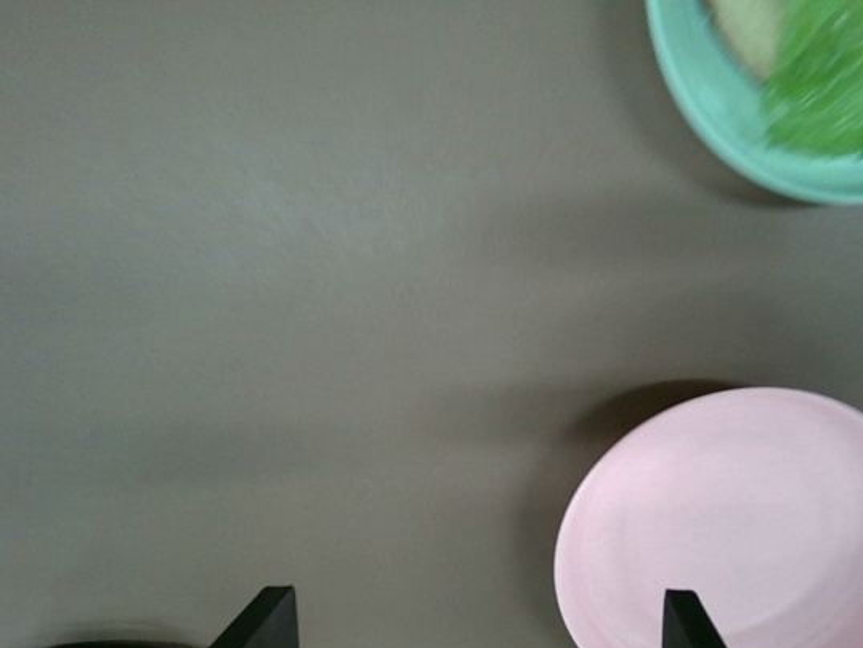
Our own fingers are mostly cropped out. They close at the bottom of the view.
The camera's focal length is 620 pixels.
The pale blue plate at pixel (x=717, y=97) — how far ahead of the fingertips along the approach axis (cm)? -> 14 cm
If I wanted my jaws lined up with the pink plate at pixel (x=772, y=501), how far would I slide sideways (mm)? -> right: 152 mm
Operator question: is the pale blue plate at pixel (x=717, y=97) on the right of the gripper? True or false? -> true
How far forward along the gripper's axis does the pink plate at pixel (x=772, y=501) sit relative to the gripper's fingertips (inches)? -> 7 in
